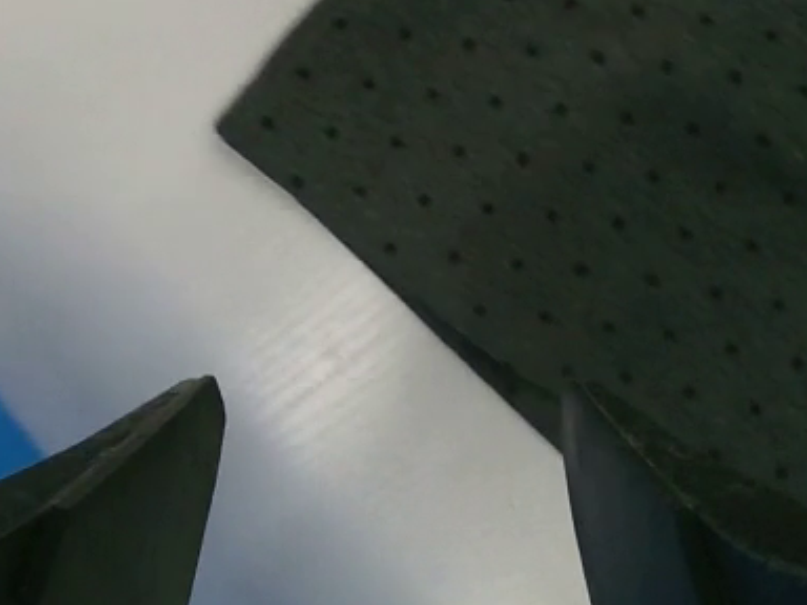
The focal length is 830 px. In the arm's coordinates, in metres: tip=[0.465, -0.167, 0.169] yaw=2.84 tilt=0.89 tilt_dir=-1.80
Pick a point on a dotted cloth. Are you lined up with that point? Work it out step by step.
Dotted cloth: at (696, 106)
Where the gripper would land if lowered straight down: (441, 349)
Offset right in the picture ≈ 0.087 m
Offset up in the picture ≈ 0.083 m
Picture right, in the arm's axes = (cos(yaw), sin(yaw)) = (cos(2.84), sin(2.84)) = (-0.955, 0.297)
Picture up, in the arm's axes = (-sin(yaw), cos(yaw)) = (-0.297, -0.955)
Move = offset right * picture right + offset up * picture up = 0.087 * (-0.955, 0.297) + 0.083 * (-0.297, -0.955) = (-0.108, -0.053) m
Target = tip + move = (0.465, -0.167) + (-0.108, -0.053) = (0.357, -0.220) m
Length of the move = sqrt((-0.108)^2 + (-0.053)^2) = 0.120 m
Lined up (within 0.02 m)? 0.120 >= 0.02, so no
